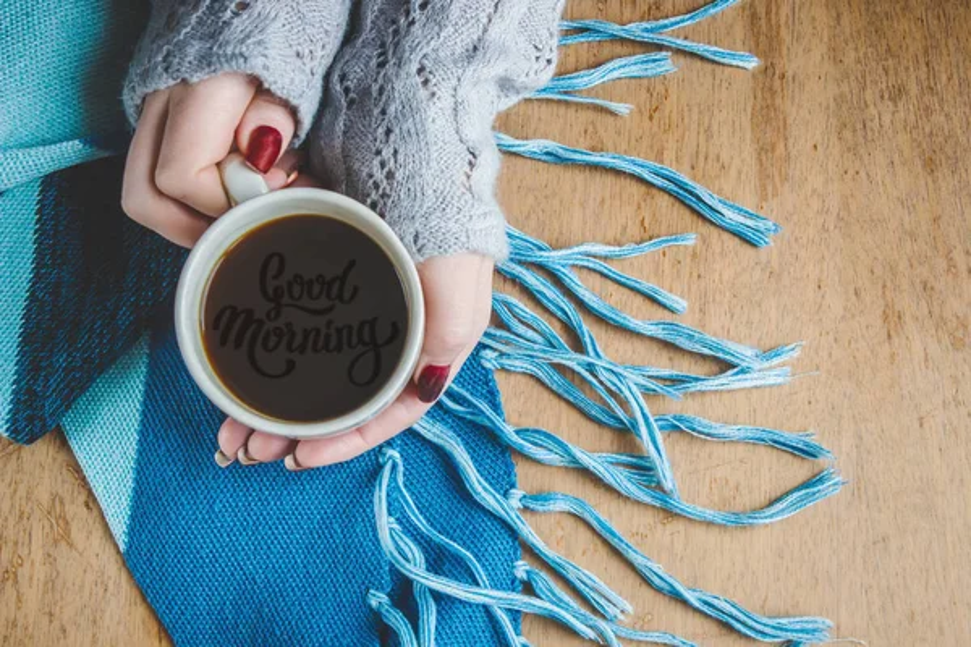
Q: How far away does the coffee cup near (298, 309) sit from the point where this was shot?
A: 0.477 m.
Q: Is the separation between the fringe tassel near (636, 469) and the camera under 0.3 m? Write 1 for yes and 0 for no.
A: 0
